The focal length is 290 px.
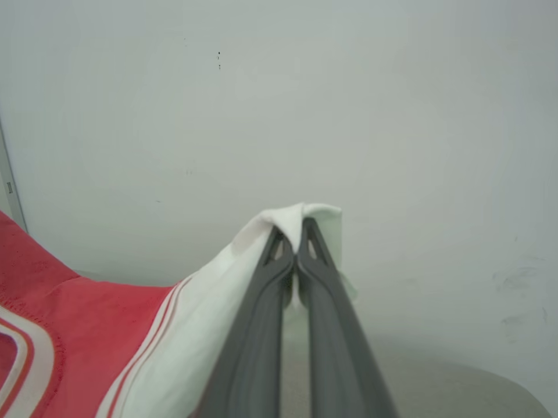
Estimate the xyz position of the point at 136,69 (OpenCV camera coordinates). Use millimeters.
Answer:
(-349, -342, 699)

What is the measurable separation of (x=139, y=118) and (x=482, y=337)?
3.147ft

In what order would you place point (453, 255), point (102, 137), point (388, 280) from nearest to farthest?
point (453, 255) < point (388, 280) < point (102, 137)

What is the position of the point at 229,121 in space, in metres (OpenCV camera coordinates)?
(-0.113, -0.202, 0.653)

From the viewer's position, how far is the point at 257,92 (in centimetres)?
61.3

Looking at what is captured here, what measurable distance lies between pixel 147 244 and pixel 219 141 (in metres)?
0.397

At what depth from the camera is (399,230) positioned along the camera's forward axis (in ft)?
1.916

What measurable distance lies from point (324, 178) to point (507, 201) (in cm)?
35.0

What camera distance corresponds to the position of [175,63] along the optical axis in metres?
0.660

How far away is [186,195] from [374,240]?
480mm

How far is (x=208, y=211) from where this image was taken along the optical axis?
737 mm

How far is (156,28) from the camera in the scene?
25.73 inches

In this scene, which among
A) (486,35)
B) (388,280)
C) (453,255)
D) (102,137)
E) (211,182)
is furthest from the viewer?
(102,137)

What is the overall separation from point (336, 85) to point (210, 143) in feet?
1.049

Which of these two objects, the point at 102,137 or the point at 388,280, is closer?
the point at 388,280

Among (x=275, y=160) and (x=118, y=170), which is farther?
(x=118, y=170)

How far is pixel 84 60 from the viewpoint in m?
0.745

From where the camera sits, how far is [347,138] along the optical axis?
57.3cm

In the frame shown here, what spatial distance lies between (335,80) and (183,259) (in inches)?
23.90

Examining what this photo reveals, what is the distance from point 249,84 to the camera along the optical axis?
61.4 centimetres

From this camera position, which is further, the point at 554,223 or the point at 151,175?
the point at 151,175

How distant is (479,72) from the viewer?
466 mm

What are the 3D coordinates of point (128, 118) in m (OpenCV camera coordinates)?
(-0.389, -0.235, 0.747)
